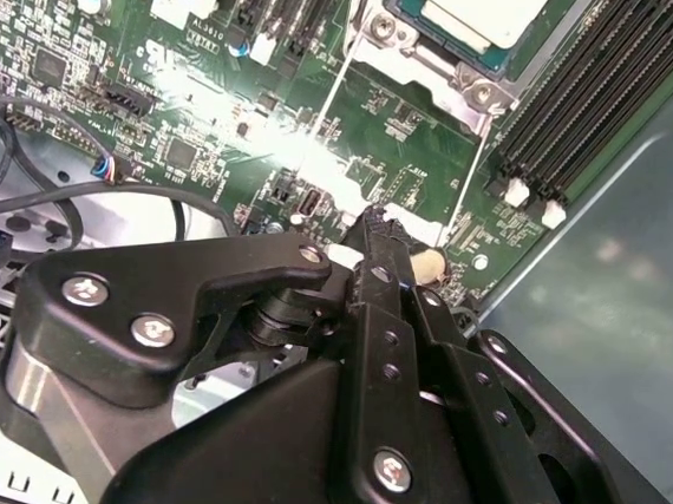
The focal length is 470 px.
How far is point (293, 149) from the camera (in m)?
0.202
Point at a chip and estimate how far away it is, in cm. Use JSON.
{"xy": [47, 71], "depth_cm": 18.6}
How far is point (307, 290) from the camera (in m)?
0.115
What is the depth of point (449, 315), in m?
0.127
